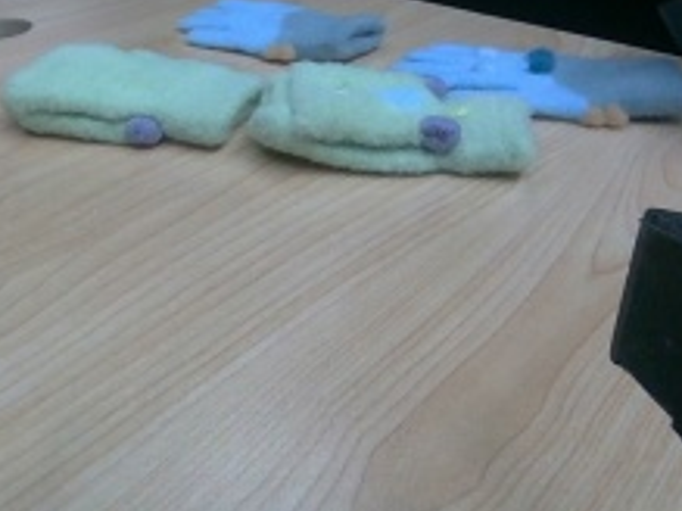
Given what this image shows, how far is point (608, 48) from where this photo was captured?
0.427m

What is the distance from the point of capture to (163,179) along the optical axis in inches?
10.34

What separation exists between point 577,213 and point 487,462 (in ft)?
0.415

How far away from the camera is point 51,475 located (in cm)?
15.0

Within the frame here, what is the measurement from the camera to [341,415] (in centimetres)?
17.4

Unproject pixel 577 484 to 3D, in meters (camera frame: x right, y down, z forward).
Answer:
(0.052, 0.051, 0.166)

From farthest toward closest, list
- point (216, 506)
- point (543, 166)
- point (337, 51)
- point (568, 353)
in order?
point (337, 51), point (543, 166), point (568, 353), point (216, 506)

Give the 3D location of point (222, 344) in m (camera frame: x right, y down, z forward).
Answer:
(-0.034, 0.025, 0.190)

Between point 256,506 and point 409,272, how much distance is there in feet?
0.323

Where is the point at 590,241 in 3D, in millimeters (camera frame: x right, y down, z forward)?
(84, -5, 248)

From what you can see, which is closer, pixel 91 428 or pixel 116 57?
pixel 91 428

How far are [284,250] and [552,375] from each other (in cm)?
8.9

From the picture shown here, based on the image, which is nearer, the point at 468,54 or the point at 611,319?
the point at 611,319

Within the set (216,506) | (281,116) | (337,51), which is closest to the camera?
(216,506)

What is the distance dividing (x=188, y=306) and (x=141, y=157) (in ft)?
0.336

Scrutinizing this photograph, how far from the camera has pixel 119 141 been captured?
0.931 feet

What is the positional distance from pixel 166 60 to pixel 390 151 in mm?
122

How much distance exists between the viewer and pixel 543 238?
0.811 ft

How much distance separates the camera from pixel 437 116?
280mm

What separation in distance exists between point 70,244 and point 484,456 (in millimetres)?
145

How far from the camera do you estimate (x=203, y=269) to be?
21.7 cm

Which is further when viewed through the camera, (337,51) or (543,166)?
(337,51)

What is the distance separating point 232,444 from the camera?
163 mm
